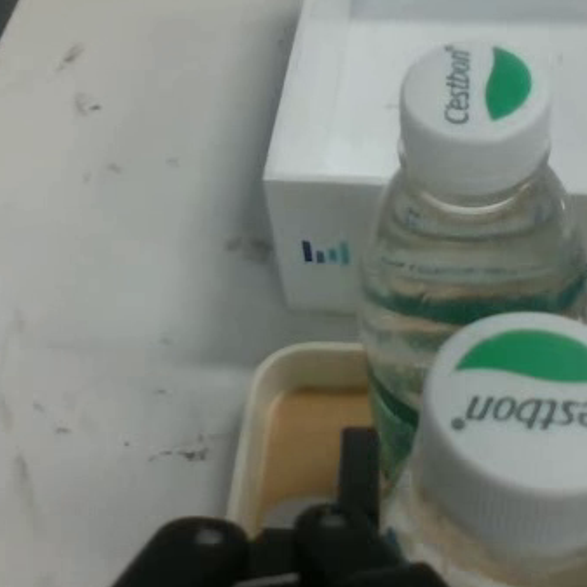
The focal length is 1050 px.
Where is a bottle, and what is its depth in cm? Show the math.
Location: (476, 236)
Endpoints: (361, 273), (581, 238)
Apparent size = sqrt((581 - 361)^2 + (273 - 238)^2) = 223 px
Actual size: about 5.4 cm
Distance = focal length * actual size / apparent size = 1050 * 5.4 / 223 = 25.4 cm
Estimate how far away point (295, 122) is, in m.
0.388
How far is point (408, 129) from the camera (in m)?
0.224
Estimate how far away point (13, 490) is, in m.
0.380
